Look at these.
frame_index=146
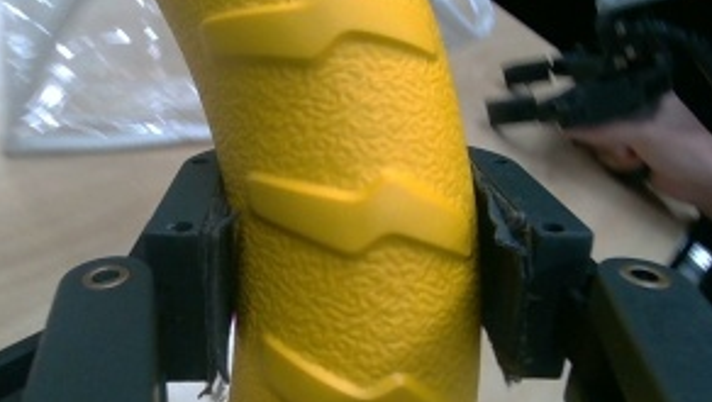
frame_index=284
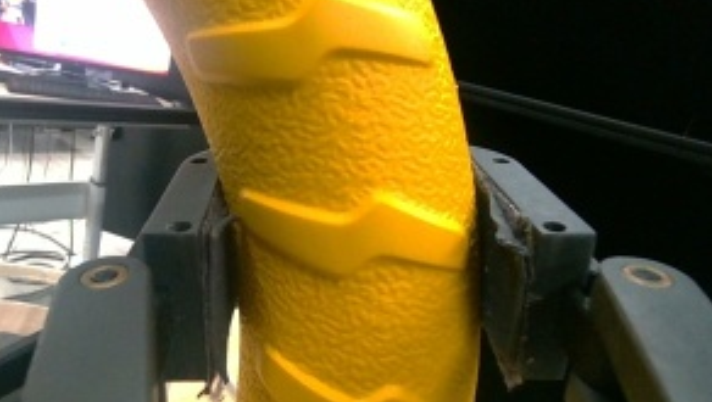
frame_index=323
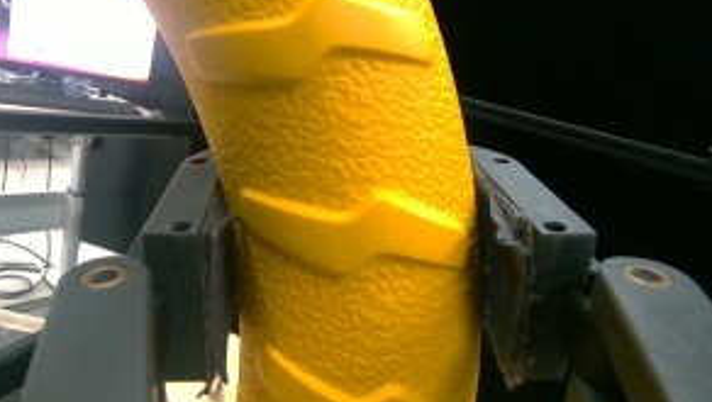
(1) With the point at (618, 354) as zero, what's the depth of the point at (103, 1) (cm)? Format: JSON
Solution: {"estimate_cm": 163.5}
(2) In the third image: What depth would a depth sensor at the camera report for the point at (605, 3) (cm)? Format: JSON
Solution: {"estimate_cm": 114.1}
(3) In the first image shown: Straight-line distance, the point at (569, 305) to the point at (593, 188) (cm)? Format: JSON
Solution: {"estimate_cm": 41.9}
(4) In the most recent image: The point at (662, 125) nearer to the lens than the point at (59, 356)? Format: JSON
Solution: {"estimate": false}
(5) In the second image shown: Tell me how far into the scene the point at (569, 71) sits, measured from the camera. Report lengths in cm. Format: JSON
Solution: {"estimate_cm": 122.6}
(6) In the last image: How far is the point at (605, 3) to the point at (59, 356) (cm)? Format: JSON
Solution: {"estimate_cm": 128.9}
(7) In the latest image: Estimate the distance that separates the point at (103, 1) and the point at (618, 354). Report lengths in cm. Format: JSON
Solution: {"estimate_cm": 198.4}
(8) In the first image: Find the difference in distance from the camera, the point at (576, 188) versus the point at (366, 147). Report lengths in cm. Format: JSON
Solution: {"estimate_cm": 37.7}
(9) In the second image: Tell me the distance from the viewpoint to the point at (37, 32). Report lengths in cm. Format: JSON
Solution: {"estimate_cm": 160.7}
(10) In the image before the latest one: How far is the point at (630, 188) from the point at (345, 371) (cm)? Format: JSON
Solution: {"estimate_cm": 124.7}
